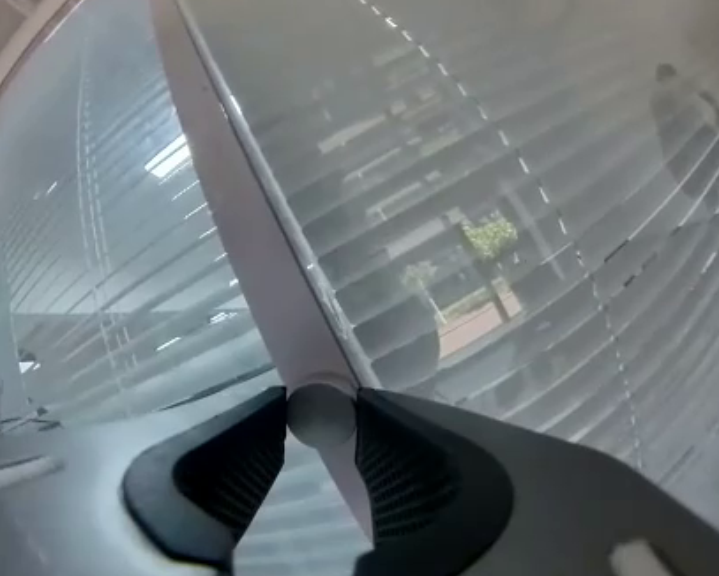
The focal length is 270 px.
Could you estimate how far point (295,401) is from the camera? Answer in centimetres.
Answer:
10.7 centimetres
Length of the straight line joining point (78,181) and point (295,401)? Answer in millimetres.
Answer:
291 millimetres
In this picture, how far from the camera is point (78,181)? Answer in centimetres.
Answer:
16.2 centimetres
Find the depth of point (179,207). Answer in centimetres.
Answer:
16.0 centimetres
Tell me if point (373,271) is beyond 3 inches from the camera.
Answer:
Yes
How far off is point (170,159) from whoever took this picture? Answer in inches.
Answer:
6.3 inches
